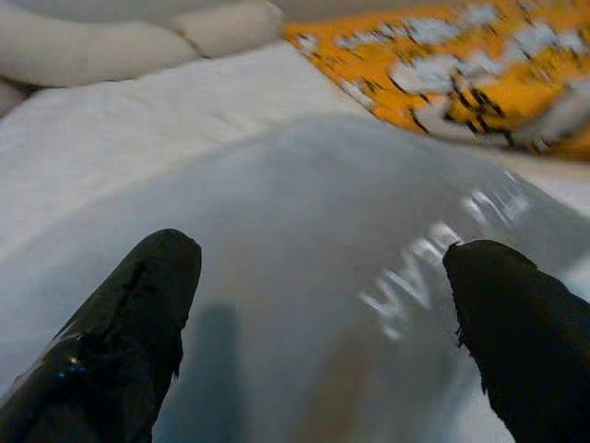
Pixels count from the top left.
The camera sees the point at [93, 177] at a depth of 0.52 m.
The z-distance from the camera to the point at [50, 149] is 0.61 m.
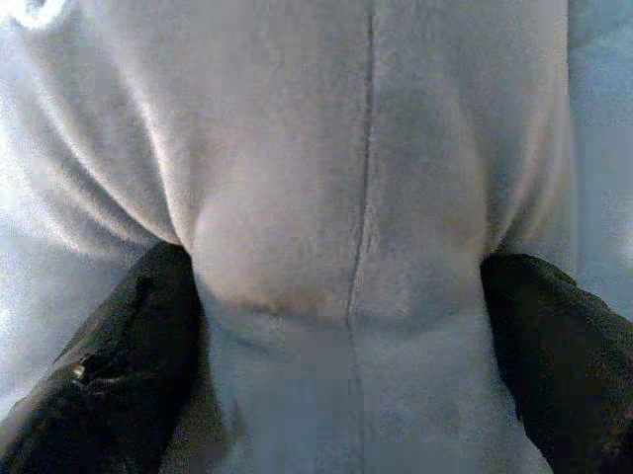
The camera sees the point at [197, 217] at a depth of 0.07 m.
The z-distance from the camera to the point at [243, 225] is 0.07 m.
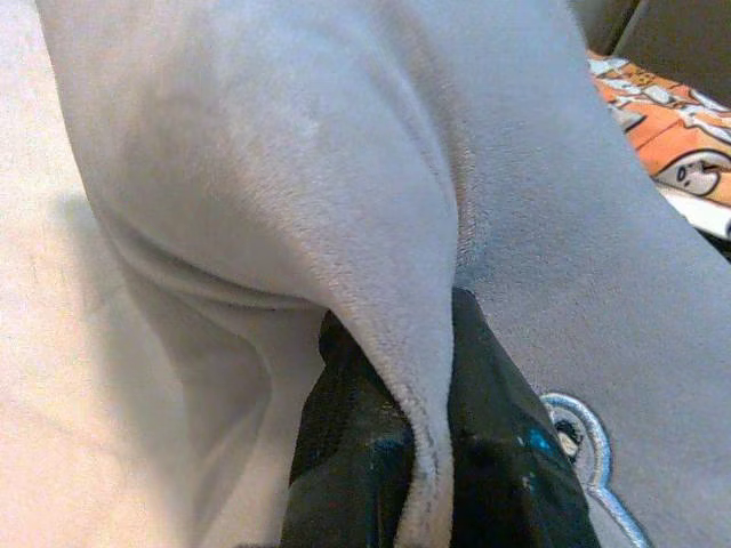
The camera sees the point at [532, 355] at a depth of 0.10 m.
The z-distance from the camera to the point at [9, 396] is 0.24 m.
